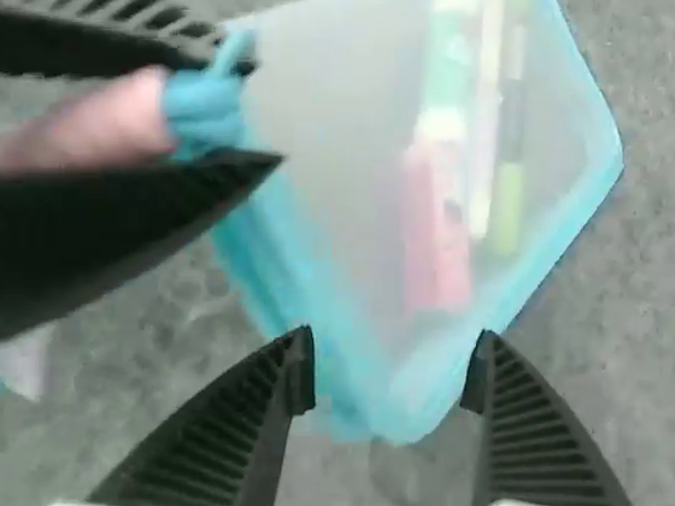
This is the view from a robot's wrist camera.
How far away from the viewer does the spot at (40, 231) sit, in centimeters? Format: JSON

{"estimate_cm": 7.4}

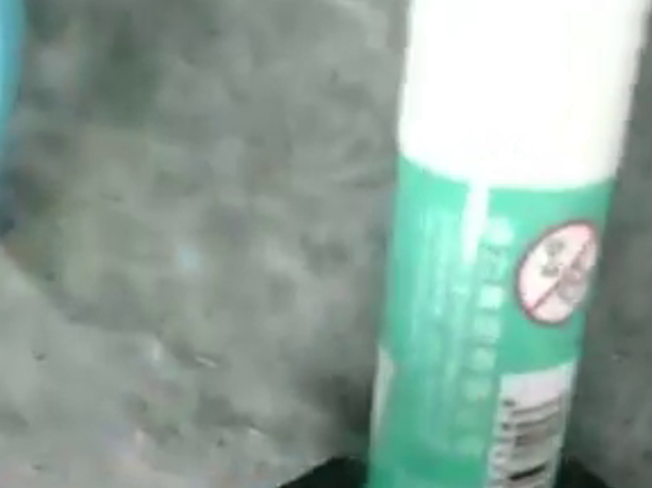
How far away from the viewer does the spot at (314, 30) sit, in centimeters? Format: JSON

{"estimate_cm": 9.7}

